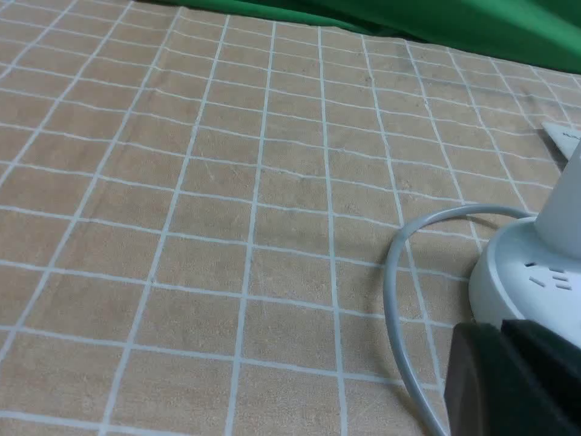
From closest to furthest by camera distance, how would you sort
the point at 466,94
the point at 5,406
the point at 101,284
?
the point at 5,406 < the point at 101,284 < the point at 466,94

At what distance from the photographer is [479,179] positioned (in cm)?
39.5

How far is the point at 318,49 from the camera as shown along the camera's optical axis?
1.735ft

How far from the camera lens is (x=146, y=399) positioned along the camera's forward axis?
0.225 meters

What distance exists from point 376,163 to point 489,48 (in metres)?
0.277

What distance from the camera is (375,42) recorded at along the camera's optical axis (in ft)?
1.858

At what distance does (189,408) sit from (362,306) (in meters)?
0.103

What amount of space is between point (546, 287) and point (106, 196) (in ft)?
0.795

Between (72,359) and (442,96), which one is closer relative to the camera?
(72,359)

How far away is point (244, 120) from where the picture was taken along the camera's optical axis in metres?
0.411

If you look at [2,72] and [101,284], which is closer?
[101,284]

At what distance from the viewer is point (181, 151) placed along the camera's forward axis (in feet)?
1.203

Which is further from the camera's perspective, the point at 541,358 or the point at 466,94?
the point at 466,94

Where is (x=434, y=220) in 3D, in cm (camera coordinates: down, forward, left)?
(0.1, 34.7, -9.2)

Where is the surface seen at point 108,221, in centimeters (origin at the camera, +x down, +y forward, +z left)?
(0.2, 30.4, 10.1)

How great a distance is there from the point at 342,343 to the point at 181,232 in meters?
0.110

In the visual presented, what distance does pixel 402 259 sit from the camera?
1.035ft

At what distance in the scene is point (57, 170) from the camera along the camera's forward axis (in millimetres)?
332

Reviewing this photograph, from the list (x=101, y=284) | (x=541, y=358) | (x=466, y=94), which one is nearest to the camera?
(x=541, y=358)

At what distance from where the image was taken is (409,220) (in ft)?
1.134

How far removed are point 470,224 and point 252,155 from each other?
0.498 ft

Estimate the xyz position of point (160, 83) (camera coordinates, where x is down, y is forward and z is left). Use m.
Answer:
(-0.106, 0.433, 0.103)

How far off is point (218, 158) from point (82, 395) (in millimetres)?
187
